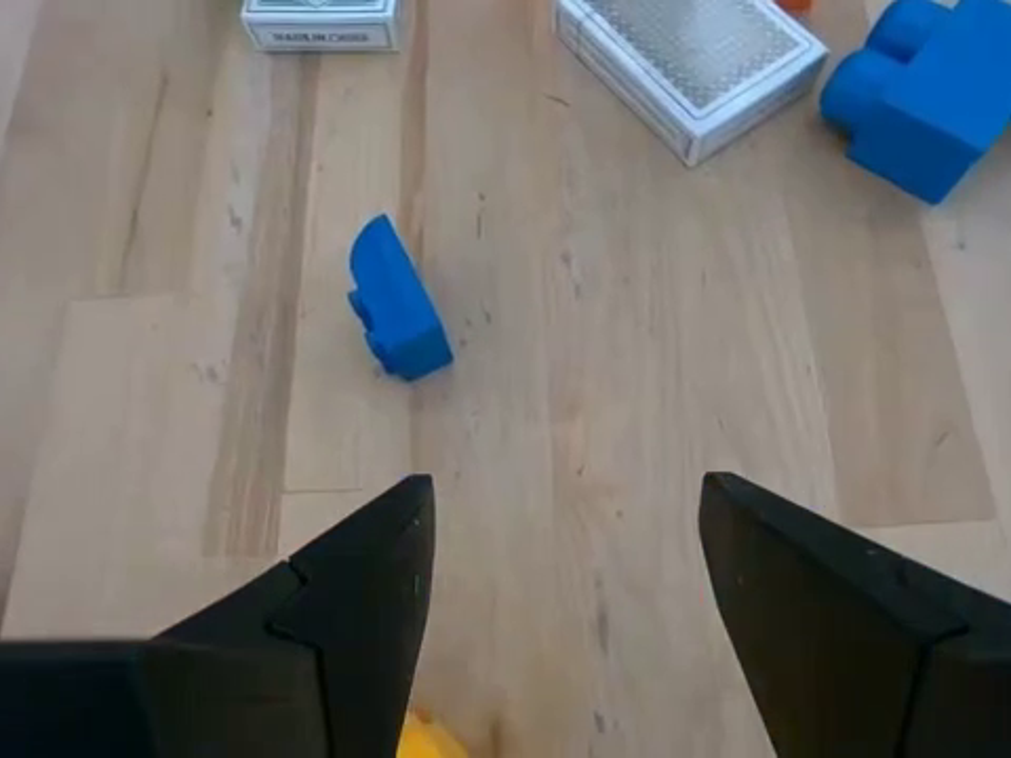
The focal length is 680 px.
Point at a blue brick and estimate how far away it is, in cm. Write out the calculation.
Pixel: (392, 304)
Edges: (358, 239), (424, 375)
Span in pixels = √((424 - 358)² + (375 - 239)²) = 151 px
Actual span ≈ 5.2 cm
Depth = focal length × actual span / span in pixels = 680 × 5.2 / 151 = 23.4 cm
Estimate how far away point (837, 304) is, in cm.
24.2
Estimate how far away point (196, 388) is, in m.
0.25
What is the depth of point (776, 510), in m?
0.09
